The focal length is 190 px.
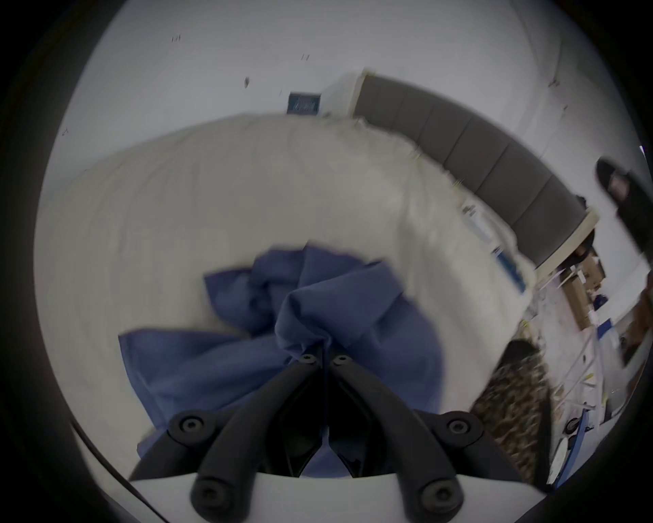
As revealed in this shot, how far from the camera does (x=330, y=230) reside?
1.011ft

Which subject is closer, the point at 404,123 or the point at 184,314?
the point at 184,314

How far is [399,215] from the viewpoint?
37.2cm

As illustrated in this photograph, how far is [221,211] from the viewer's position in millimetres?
280

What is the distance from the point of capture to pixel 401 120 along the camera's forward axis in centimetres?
63.5

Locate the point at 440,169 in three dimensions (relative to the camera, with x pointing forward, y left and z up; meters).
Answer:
(0.557, -0.402, 0.329)

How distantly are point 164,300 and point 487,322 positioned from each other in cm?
51.8

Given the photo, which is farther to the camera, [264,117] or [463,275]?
[264,117]

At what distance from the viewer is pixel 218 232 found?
256mm

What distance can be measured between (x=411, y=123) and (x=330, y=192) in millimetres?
591

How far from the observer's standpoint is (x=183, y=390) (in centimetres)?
11.6

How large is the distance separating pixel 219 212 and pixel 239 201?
4.1cm

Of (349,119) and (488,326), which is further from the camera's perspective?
(349,119)

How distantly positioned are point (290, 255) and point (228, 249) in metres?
0.100

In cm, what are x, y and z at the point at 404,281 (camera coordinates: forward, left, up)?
(28.2, -12.0, -3.0)

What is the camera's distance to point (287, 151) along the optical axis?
0.447 m

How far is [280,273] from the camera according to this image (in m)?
0.200

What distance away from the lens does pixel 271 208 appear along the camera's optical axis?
30.7 cm

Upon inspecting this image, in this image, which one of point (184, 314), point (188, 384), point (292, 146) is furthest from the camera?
point (292, 146)

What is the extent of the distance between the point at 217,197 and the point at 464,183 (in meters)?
0.718

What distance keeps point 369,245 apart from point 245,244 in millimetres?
191

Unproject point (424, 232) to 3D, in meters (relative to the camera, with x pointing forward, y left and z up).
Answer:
(0.362, -0.200, 0.061)

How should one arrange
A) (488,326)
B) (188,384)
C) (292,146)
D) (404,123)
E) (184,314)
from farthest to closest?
(404,123)
(292,146)
(488,326)
(184,314)
(188,384)
